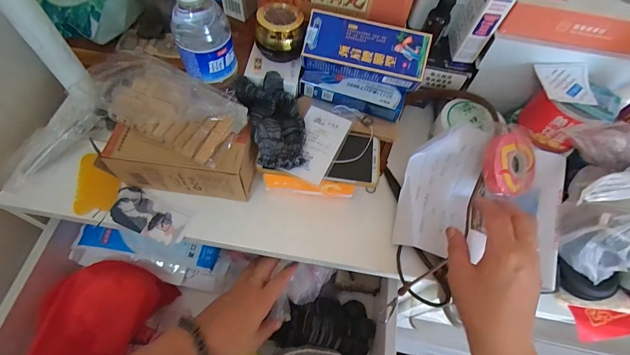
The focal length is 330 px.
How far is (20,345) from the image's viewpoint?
0.451 m

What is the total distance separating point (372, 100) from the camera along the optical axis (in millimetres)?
435

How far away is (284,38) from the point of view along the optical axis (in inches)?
16.66

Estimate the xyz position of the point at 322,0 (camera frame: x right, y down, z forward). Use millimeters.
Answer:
(9, -229, 428)

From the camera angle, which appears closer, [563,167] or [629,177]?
[629,177]

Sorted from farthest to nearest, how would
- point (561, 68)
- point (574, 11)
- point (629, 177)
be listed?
point (561, 68) > point (574, 11) > point (629, 177)

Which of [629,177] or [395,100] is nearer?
[629,177]

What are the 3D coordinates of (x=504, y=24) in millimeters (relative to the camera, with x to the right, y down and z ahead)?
(234, -189, 410)

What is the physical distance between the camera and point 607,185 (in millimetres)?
309

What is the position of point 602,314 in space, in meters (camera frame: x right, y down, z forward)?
(0.357, 0.169, 0.411)

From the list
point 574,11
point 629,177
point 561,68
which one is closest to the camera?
point 629,177

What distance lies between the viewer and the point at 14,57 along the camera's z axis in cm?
42.8

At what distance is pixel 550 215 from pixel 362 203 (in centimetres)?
23.1

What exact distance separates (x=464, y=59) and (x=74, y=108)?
20.85 inches

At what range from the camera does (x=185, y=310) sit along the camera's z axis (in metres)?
0.528

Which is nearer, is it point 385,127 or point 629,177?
point 629,177

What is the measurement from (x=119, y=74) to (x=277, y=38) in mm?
191

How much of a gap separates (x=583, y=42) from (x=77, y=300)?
722 mm

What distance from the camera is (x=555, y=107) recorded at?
0.408m

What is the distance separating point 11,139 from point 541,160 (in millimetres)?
794

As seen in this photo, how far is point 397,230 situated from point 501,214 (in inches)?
5.53

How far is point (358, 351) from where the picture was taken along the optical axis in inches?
19.48

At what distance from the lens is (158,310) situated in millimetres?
525
